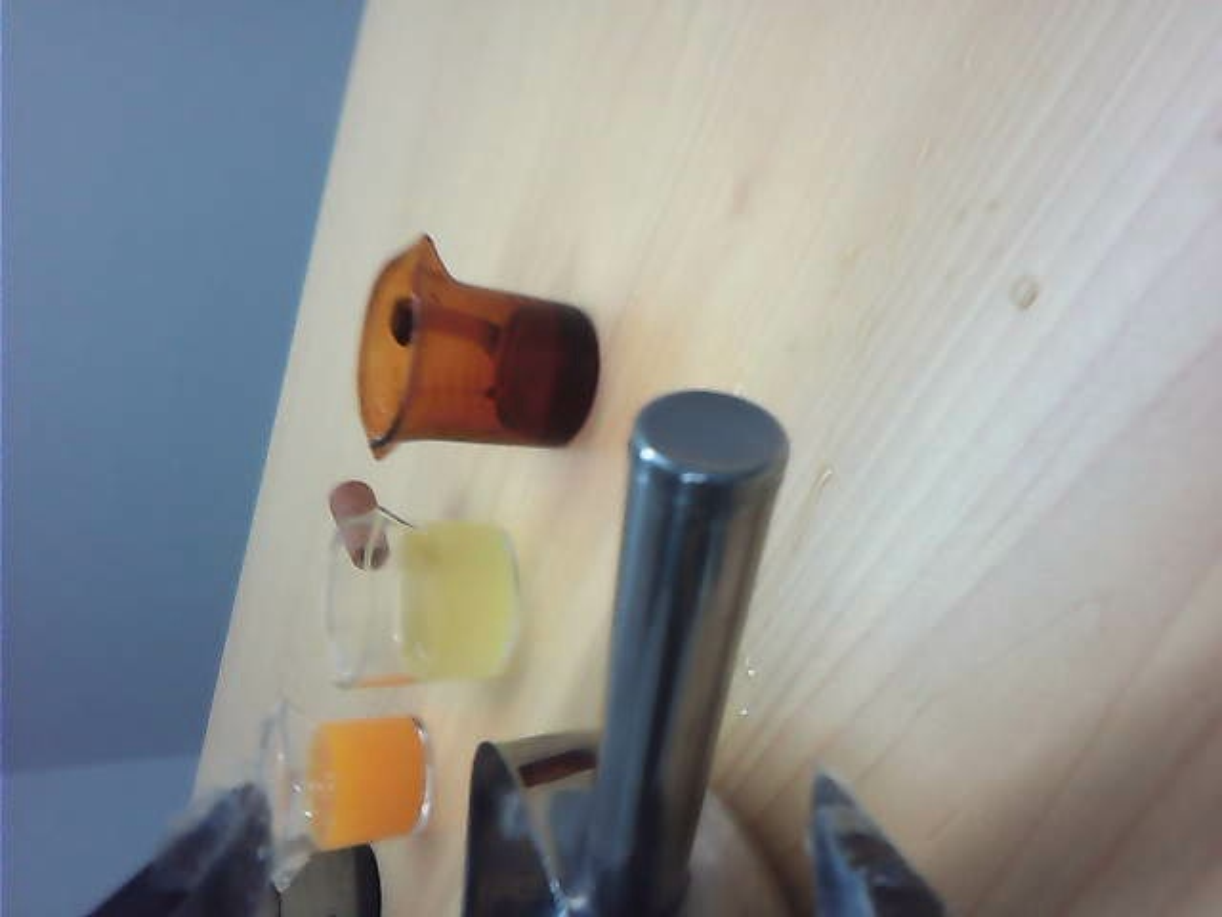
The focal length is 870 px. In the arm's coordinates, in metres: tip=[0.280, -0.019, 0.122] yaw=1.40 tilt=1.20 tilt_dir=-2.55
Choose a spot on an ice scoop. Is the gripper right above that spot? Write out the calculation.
Ice scoop: at (659, 631)
Going straight down, the gripper lands at: (1062, 752)
Gap right in the picture ≈ -0.001 m
Gap up in the picture ≈ 0.017 m
Picture right, in the arm's axes = (cos(yaw), sin(yaw)) = (cos(1.40), sin(1.40)) = (0.170, 0.985)
Picture up, in the arm's axes = (-sin(yaw), cos(yaw)) = (-0.985, 0.170)
Move = gap right · picture right + gap up · picture up = -0.001 · (0.170, 0.985) + 0.017 · (-0.985, 0.170) = (-0.017, 0.002) m
Goal = tip + move = (0.280, -0.019) + (-0.017, 0.002) = (0.263, -0.017) m
Length of the move = √((-0.017)² + 0.002²) = 0.017 m
Lined up (within 0.02 m)? 0.017 < 0.02, so yes
